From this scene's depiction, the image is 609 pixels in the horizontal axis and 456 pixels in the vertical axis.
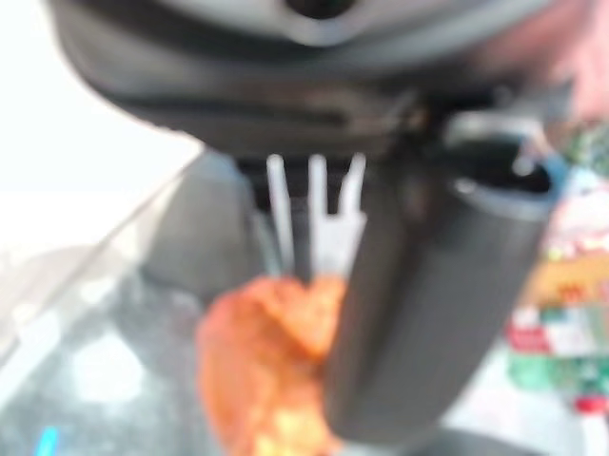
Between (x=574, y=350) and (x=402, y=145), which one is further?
(x=574, y=350)

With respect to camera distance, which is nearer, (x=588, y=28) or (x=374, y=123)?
(x=588, y=28)

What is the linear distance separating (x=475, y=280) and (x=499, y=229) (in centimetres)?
1.6

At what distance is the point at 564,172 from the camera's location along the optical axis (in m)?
0.068

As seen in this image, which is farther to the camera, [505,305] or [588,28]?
[505,305]

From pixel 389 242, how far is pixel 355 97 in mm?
41

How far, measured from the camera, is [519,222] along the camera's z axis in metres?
0.061

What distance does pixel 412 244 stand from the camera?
7.3 cm

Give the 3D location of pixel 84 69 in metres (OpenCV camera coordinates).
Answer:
(-0.040, -0.029, 0.049)

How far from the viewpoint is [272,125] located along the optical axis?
0.204 feet

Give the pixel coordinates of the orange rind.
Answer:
[267, 370]

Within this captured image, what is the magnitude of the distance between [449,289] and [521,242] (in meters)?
0.020

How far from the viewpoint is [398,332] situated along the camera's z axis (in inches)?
3.57

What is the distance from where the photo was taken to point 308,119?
0.193 feet

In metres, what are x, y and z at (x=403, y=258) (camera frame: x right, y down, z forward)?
(0.023, 0.005, 0.077)

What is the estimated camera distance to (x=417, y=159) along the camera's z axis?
6.9 cm

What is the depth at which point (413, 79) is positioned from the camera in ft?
0.156
